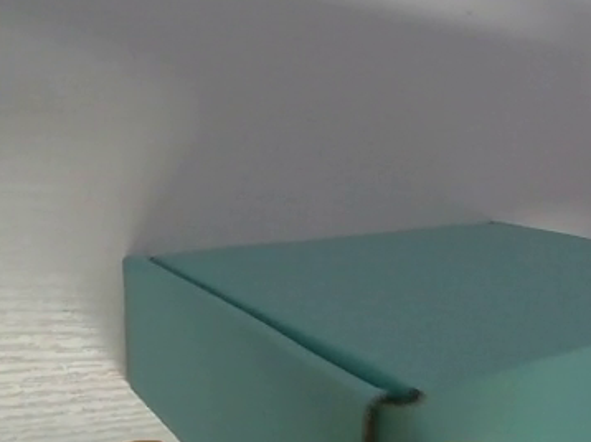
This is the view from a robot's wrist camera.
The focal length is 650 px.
How far away does the point at (512,65) sit from the point where this was shot? No need to be exact. -> 244 millimetres
How far away does the paper box at pixel (471,335) sit from the point where this was shot? No need to be exact. -> 119 millimetres
How far away does the point at (42,91) sit from the point where this was shot? No need to be exact. -> 150 millimetres
How far away does the point at (111,282) sit from the point where this was shot? No need to be exact. -> 172 millimetres
How far away does the point at (273,12) sit from the point where this was shot? No need to be exact. -> 179 millimetres
How far away does the point at (22,305) sit from the point where this was shot? No need to be exact. -> 160 millimetres
Of the point at (510,86) and the point at (339,439), which is a longer way from the camera? -> the point at (510,86)
how far is it the paper box at pixel (471,335) to the point at (510,86)
No need to be exact. -> 154 millimetres
